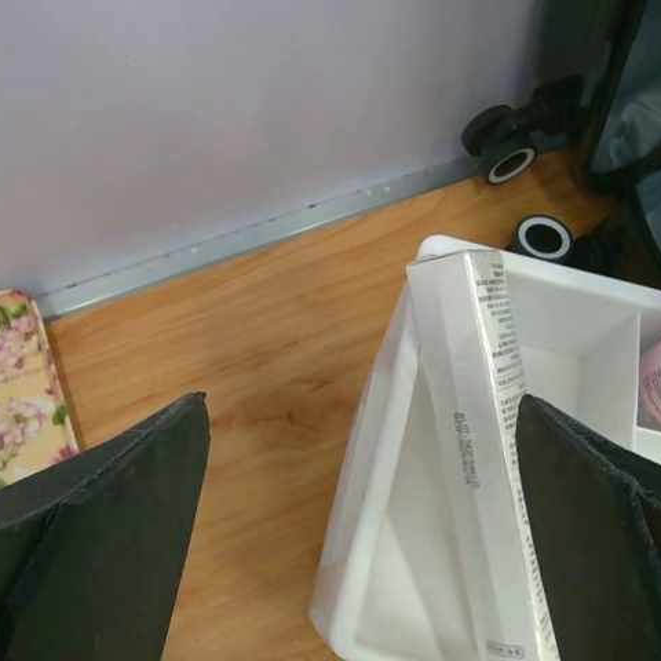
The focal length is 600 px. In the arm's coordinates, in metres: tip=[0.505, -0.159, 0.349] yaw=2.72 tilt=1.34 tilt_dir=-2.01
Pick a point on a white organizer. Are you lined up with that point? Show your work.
White organizer: at (391, 609)
Going straight down, the gripper lands at: (322, 550)
Gap right in the picture: about 0.024 m
Gap up in the picture: about -0.044 m
Picture right, in the arm's axes = (cos(yaw), sin(yaw)) = (cos(2.72), sin(2.72)) = (-0.912, 0.409)
Picture up, in the arm's axes = (-sin(yaw), cos(yaw)) = (-0.409, -0.912)
Move = gap right * picture right + gap up * picture up = 0.024 * (-0.912, 0.409) + (-0.044) * (-0.409, -0.912) = (-0.004, 0.050) m
New position = tip + move = (0.505, -0.159) + (-0.004, 0.050) = (0.501, -0.109) m
Length of the move = sqrt((-0.004)^2 + 0.050^2) = 0.050 m
Lined up (within 0.02 m)? 0.050 >= 0.02, so no
